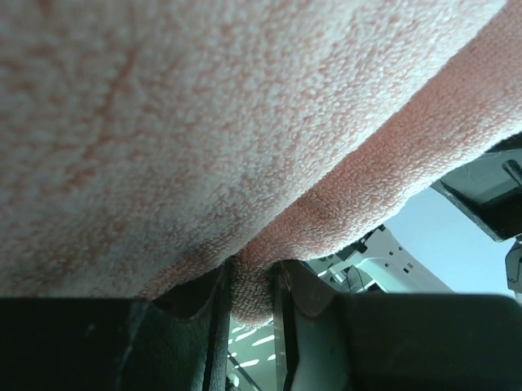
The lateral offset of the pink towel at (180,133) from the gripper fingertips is 1.1 centimeters to the left.
